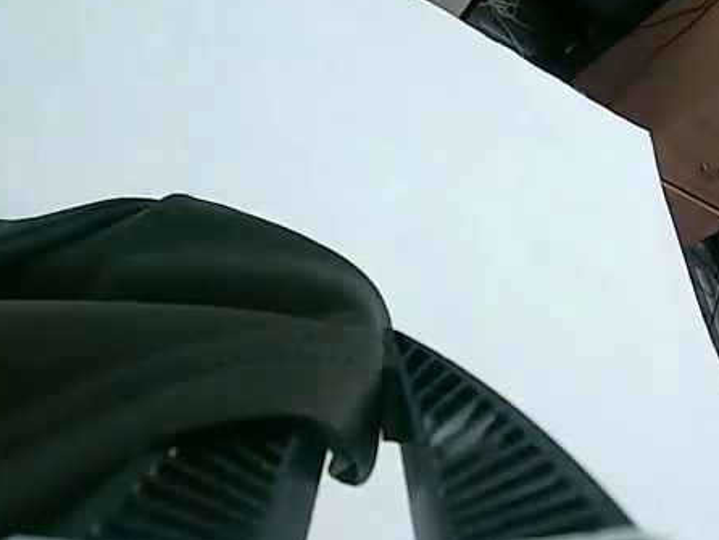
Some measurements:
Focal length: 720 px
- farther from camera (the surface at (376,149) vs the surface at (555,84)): the surface at (555,84)
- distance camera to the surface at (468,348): 33.0 cm
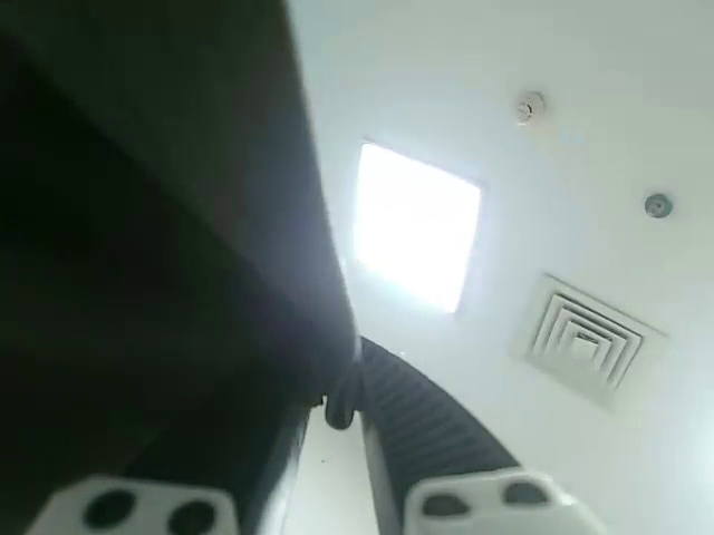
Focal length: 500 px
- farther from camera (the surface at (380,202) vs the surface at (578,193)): the surface at (380,202)
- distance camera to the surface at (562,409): 186.1 cm
